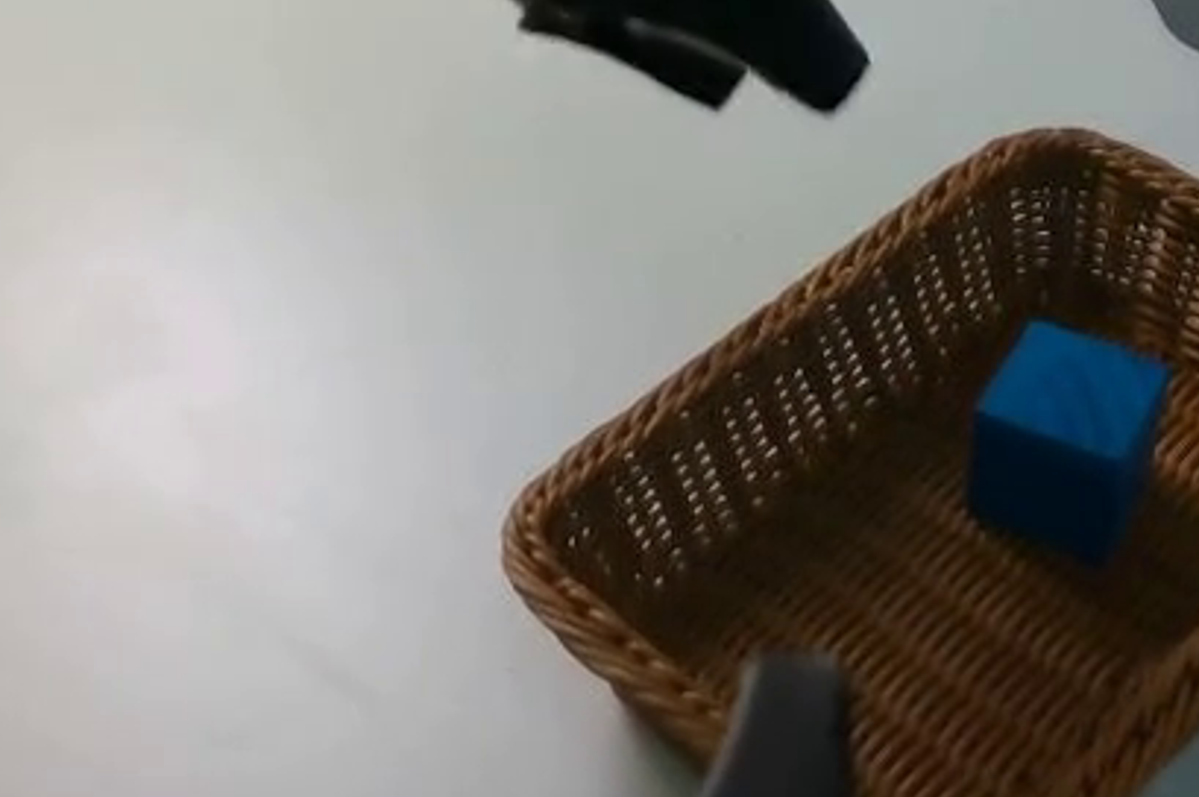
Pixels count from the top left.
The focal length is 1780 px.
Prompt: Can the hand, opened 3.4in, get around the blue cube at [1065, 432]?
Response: yes

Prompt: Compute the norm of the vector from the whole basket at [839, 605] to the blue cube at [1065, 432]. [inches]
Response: Just about 3.7in.

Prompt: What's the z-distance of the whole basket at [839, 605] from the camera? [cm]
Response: Maybe 58.8cm.

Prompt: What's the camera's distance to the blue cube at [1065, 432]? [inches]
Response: The depth is 22.4in.

